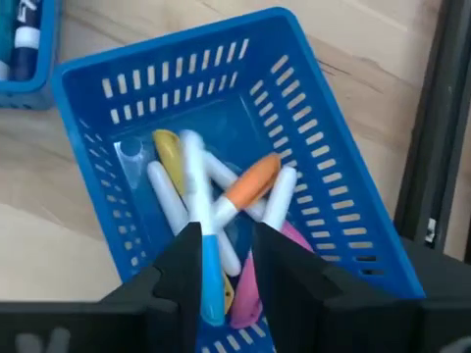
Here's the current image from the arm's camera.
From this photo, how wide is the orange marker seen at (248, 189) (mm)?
15 mm
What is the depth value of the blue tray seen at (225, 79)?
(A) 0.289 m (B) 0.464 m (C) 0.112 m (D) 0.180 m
D
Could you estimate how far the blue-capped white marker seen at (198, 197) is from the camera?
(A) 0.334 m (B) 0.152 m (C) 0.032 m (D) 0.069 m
B
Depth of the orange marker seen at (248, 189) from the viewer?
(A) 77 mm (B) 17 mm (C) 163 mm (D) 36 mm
C
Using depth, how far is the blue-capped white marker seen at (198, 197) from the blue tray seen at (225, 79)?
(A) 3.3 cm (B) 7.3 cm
B
